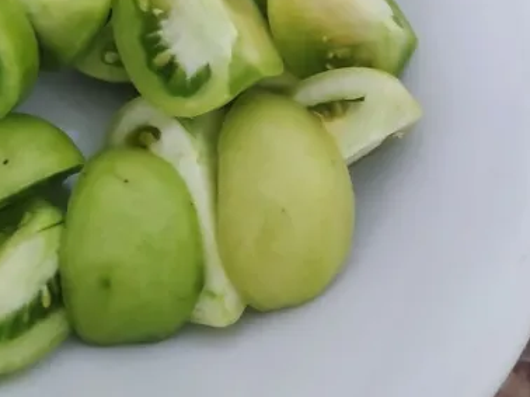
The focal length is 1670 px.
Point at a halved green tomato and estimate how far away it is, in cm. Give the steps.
Position in the image: (199, 187)
Edges: (140, 97), (233, 321)
Size in pixels = √((233 − 140)² + (321 − 97)²) = 243 px
Physical size ≈ 5.1 cm
Depth = focal length × physical size / size in pixels = 1670 × 5.1 / 243 = 35.0 cm
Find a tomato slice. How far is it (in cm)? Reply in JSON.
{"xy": [188, 21], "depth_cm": 35.0}
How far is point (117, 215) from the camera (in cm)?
33.6
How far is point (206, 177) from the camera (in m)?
0.35
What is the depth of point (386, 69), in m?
0.37
